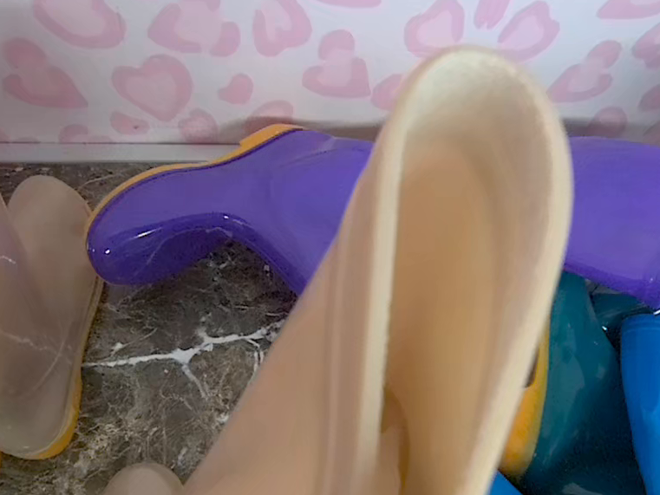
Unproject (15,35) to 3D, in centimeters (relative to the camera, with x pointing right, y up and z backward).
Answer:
(-26.9, 16.3, -53.5)

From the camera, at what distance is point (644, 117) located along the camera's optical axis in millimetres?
698

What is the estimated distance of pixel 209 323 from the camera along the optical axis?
535mm

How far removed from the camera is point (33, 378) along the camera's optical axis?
389mm

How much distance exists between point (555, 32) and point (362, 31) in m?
0.187

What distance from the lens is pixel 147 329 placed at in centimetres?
52.5

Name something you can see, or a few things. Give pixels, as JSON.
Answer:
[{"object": "beige rain boot", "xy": [374, 376]}]

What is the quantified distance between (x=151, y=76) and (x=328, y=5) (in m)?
0.176

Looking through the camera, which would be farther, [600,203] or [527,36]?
[527,36]

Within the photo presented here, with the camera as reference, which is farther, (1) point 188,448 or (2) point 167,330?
(2) point 167,330

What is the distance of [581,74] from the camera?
2.092 feet

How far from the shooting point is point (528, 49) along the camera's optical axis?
1.990 ft

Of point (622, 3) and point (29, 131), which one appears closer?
point (622, 3)

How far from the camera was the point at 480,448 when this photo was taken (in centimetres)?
7.8

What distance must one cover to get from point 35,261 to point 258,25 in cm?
27.0

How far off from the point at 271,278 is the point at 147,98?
20.5 cm

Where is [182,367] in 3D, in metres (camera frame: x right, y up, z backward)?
(-0.132, -0.103, -0.512)

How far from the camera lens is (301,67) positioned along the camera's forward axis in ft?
1.949
